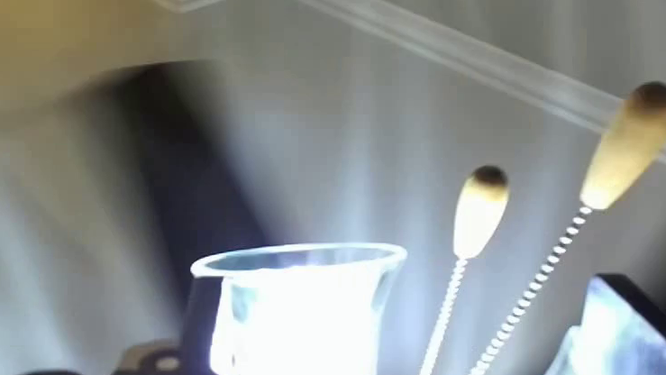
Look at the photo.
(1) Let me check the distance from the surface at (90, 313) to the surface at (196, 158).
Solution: Straight line: 14.7 inches.
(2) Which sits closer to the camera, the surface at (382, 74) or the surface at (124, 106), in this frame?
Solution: The surface at (124, 106), it seems.
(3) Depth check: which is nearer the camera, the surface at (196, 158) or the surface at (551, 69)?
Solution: Should be the surface at (196, 158).
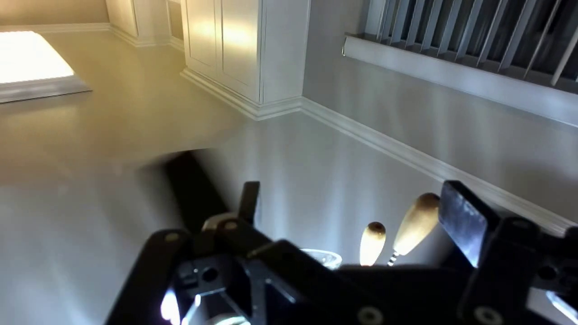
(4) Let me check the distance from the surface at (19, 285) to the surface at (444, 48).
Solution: Straight line: 61.0 inches.
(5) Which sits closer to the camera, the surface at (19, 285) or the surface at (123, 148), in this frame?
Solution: The surface at (19, 285), it seems.
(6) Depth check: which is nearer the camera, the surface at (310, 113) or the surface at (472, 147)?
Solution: Should be the surface at (472, 147).
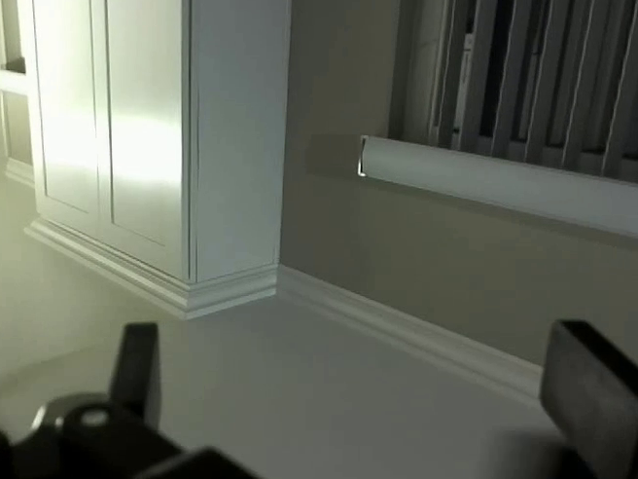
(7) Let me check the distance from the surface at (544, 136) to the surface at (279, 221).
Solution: Straight line: 25.3 inches.
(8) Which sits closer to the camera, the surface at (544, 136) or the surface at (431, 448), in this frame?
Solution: The surface at (431, 448), it seems.
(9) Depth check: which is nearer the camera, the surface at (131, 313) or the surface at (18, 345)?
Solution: Should be the surface at (18, 345).
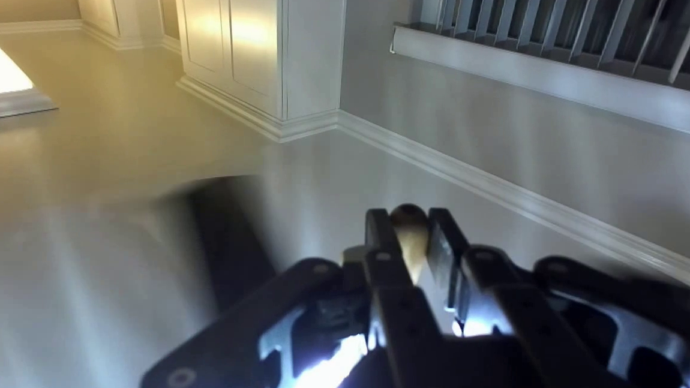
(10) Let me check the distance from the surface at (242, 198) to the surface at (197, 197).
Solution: Straight line: 4.9 inches.
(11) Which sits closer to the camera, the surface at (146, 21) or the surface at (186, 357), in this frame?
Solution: The surface at (186, 357), it seems.
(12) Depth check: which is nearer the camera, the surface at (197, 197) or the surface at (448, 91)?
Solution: Should be the surface at (197, 197).
